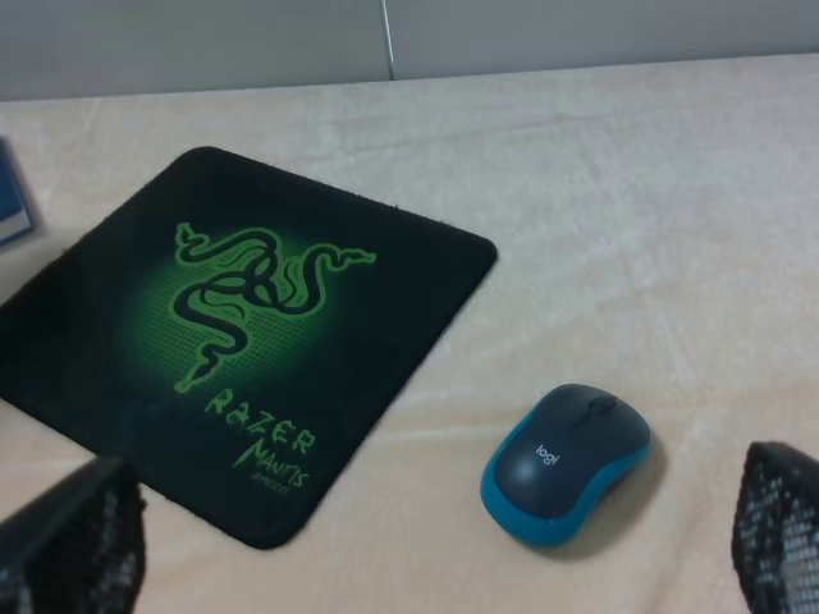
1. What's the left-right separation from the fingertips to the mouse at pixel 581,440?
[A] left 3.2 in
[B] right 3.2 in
B
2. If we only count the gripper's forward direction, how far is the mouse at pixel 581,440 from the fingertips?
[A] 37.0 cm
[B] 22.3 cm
B
